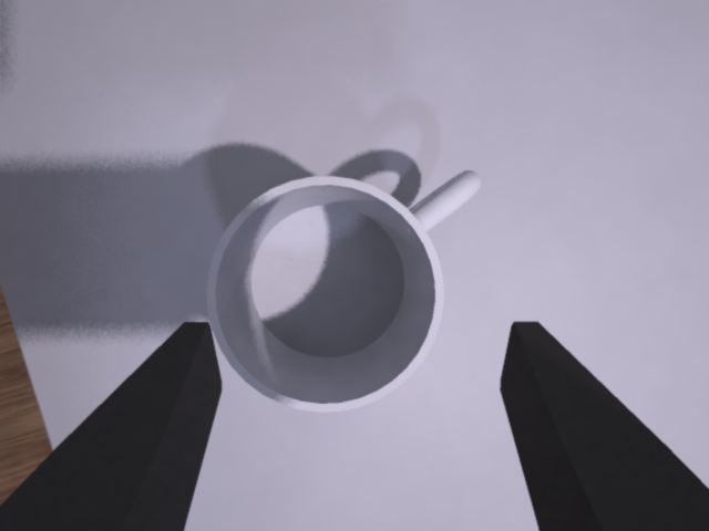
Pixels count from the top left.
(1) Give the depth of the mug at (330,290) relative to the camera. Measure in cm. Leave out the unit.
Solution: 26.7
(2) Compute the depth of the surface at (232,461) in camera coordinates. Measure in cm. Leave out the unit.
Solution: 27.1
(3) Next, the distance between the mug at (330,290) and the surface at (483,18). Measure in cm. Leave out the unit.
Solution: 15.8
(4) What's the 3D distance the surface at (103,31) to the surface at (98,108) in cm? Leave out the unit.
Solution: 3.8
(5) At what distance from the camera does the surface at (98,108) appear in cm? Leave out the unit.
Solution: 26.4
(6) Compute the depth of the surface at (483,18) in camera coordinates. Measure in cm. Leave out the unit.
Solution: 27.1
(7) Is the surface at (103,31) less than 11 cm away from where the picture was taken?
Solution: No
